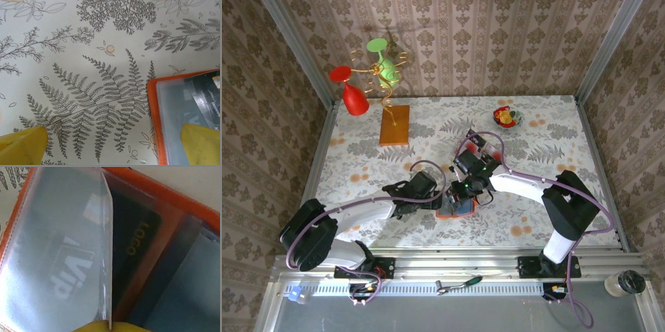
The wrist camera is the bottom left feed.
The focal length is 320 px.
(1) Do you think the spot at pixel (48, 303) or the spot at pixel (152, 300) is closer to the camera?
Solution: The spot at pixel (152, 300) is closer to the camera.
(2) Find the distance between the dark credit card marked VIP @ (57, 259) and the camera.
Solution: The depth is 14.5 cm.
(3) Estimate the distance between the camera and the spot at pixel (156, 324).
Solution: 13.0 cm or so.
